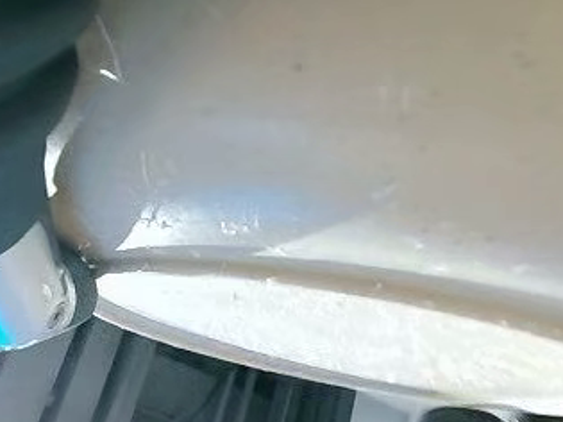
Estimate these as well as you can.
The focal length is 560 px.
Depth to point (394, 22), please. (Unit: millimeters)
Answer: That's 68mm.
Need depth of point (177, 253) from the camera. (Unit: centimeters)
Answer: Its depth is about 10.3cm.
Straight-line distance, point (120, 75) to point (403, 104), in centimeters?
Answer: Estimated: 3.8cm.
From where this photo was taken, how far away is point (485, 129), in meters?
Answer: Estimated at 0.071m.
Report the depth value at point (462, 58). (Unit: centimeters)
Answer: I'd estimate 6.8cm.
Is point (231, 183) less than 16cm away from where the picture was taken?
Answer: Yep
